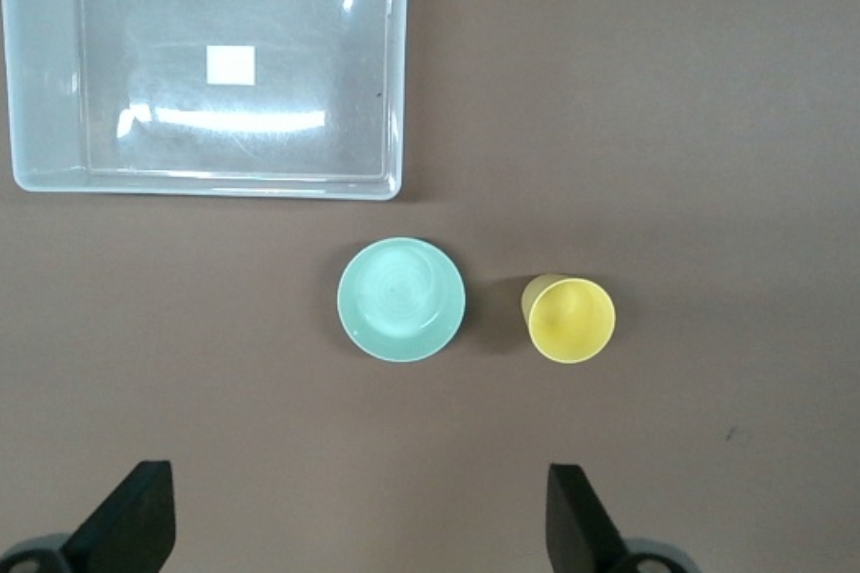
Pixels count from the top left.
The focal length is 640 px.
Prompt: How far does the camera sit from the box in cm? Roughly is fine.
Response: about 53 cm

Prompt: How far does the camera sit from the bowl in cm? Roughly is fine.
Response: about 64 cm

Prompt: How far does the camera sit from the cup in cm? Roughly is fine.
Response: about 62 cm

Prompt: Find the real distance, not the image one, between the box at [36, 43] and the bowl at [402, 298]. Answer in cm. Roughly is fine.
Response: about 40 cm

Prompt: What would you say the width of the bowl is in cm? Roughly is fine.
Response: about 12 cm

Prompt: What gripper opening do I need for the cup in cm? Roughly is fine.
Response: about 8 cm

